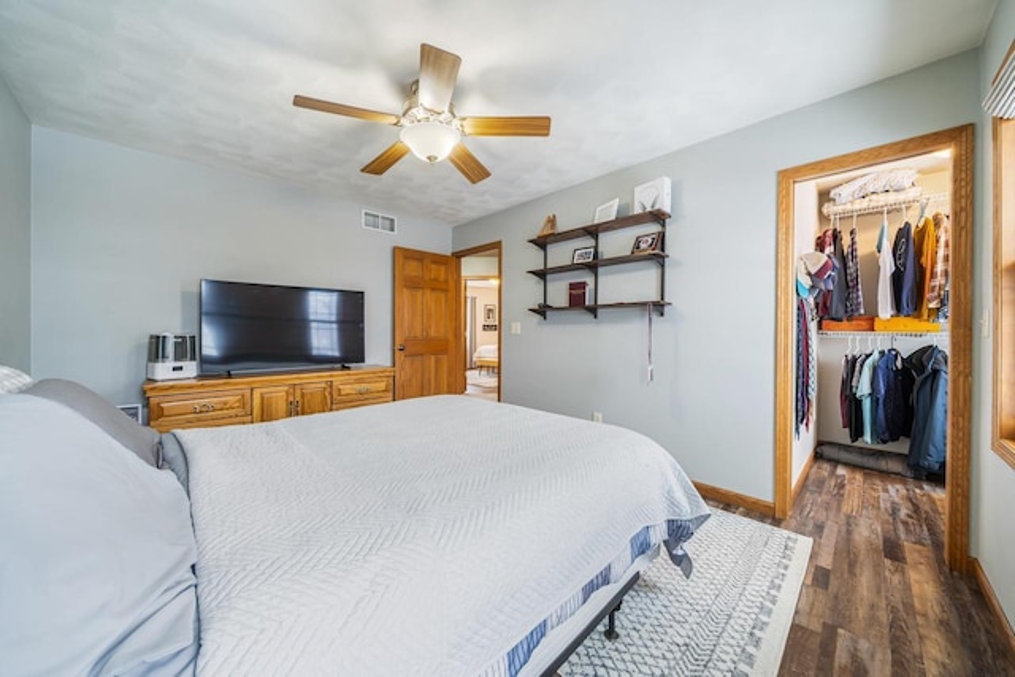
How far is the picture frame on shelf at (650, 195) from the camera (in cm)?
279.1
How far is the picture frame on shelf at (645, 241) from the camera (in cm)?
289.3
